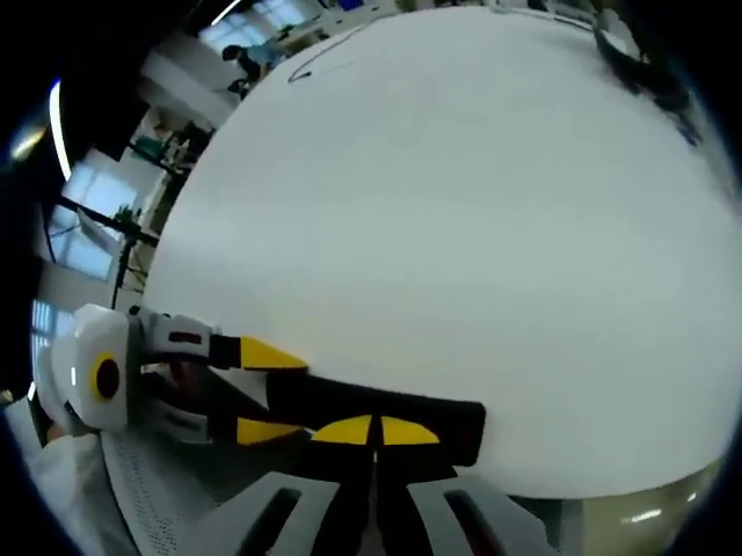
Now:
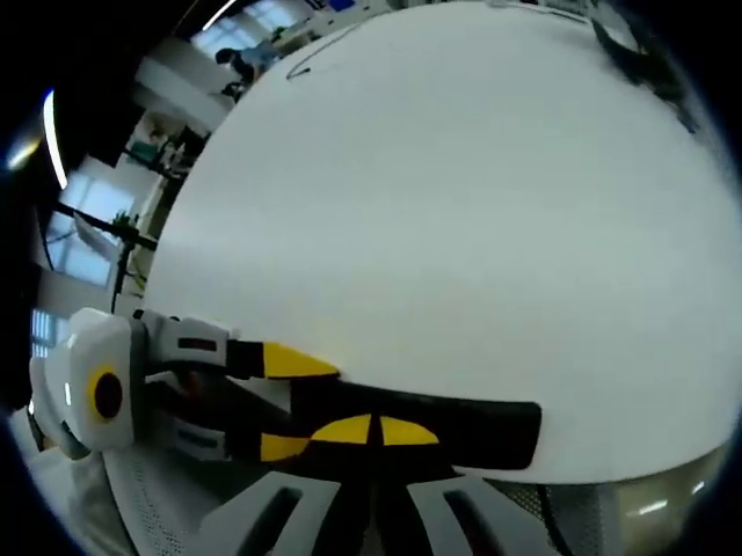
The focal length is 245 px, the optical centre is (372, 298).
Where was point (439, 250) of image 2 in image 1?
[408, 257]
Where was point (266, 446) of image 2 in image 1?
[241, 429]
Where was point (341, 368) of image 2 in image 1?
[309, 363]
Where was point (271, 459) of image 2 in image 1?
[247, 442]
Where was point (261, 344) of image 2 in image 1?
[239, 339]
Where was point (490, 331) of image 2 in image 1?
[450, 335]
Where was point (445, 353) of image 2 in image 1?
[406, 354]
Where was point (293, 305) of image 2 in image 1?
[277, 304]
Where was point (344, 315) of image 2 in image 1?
[320, 315]
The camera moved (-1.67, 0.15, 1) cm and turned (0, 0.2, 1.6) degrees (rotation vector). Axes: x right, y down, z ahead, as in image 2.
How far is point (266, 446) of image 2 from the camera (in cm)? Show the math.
Match in image 1: (241, 429)
Lens distortion: too large to triangulate
Estimated depth ~ 9.3 cm
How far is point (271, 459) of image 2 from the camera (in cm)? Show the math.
Match in image 1: (247, 442)
Lens distortion: too large to triangulate
Estimated depth ~ 9.1 cm
